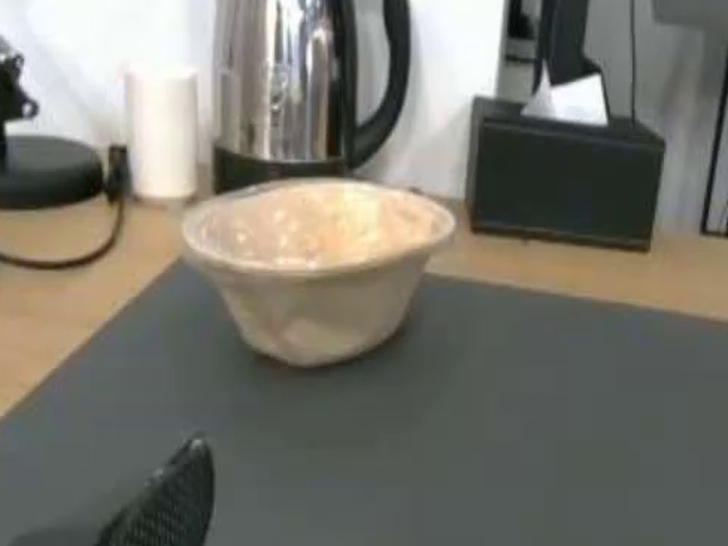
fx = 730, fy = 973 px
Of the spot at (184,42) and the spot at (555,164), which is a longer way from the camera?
the spot at (184,42)
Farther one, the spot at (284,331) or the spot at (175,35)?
the spot at (175,35)
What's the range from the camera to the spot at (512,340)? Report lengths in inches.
21.9 inches
